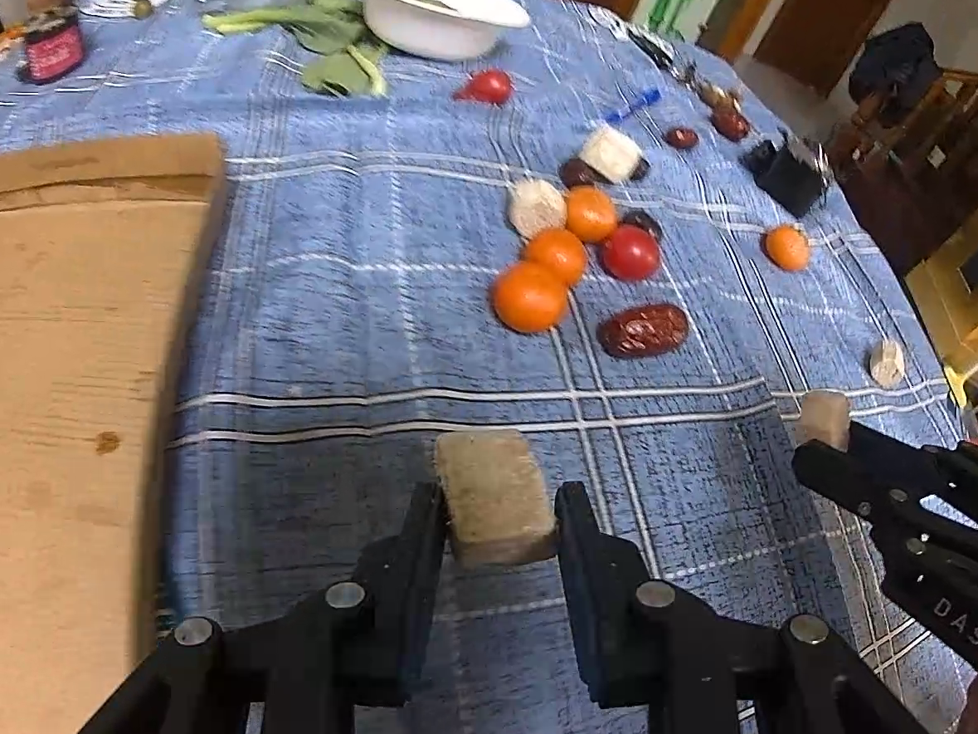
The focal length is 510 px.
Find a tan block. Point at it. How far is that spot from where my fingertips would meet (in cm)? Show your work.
Where the fingertips would meet: pixel (499, 495), depth ≈ 13.1 cm
Tan block: pixel (495, 498), depth ≈ 10.5 cm
Ahead = object depth - fingertip depth = 10.5 - 13.1 = -2.6 cm
Right of the fingertips ≈ -0.1 cm
Down from the fingertips ≈ -0.6 cm
Straight-line distance = √(ahead² + right² + down²) = √((-2.6)² + (-0.1)² + (-0.6)²) = 2.7 cm
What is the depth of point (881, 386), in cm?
29.9
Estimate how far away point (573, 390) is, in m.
0.226
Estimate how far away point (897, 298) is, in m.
0.363
